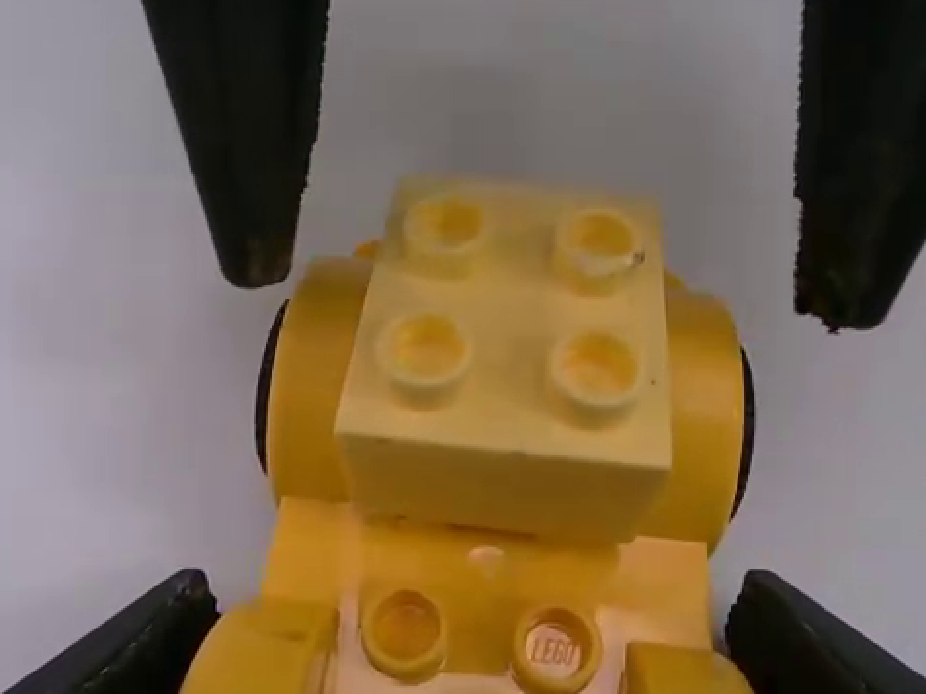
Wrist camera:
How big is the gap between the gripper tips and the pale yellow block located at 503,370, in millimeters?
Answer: 36
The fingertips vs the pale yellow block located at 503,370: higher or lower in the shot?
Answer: lower
